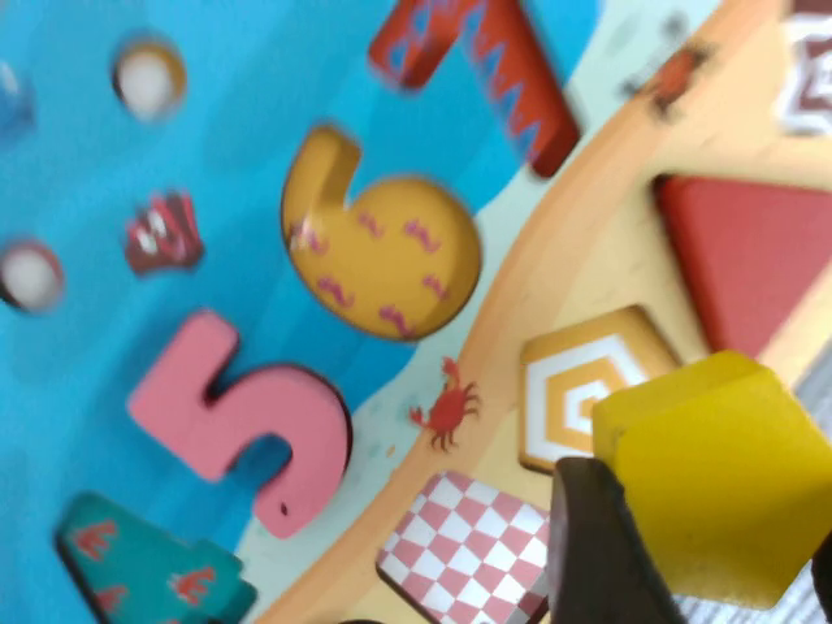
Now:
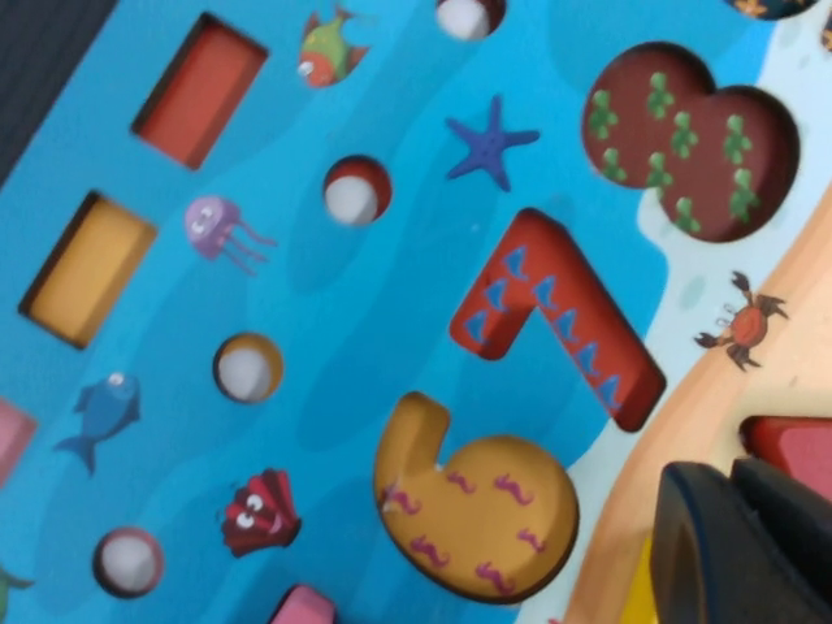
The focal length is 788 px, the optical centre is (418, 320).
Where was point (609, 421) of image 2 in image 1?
[521, 169]
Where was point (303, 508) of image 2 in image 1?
[208, 235]
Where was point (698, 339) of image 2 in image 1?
[622, 88]
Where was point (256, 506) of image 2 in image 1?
[159, 229]
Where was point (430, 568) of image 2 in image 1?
[336, 307]
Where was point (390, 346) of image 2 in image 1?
[302, 70]
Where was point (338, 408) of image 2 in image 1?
[245, 134]
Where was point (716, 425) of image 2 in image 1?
[627, 180]
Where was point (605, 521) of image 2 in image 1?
[508, 267]
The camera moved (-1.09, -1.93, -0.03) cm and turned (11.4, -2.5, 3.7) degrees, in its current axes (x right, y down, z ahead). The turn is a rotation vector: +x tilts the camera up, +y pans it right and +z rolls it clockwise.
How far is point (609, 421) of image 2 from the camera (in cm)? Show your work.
Match in image 1: (521, 169)
Lens distortion: small
Corrected for the turn = (521, 169) rotated by (-11.4, 2.5, -3.7) degrees = (549, 320)
Disparity in y = 320 - 421 = -101 px
Pixels from centre = 320 - 320 = 0 px
Depth = (focal length * move down - pixels from centre * move ahead) / disparity = (788 * (-1.93) - 0 * (-0.03)) / (-101) = (-1520.84 - 0) / (-101) = -1520.84 / (-101) = 15.1 cm
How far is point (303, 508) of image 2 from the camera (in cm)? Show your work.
Match in image 1: (208, 235)
Lens distortion: small
Corrected for the turn = (208, 235) rotated by (-11.4, 2.5, -3.7) degrees = (245, 405)
Disparity in y = 405 - 508 = -103 px
Pixels from centre = 405 - 320 = 85 px
Depth = (focal length * move down - pixels from centre * move ahead) / disparity = (788 * (-1.93) - 85 * (-0.03)) / (-103) = (-1520.84 - (-2.55)) / (-103) = -1518.29 / (-103) = 14.7 cm
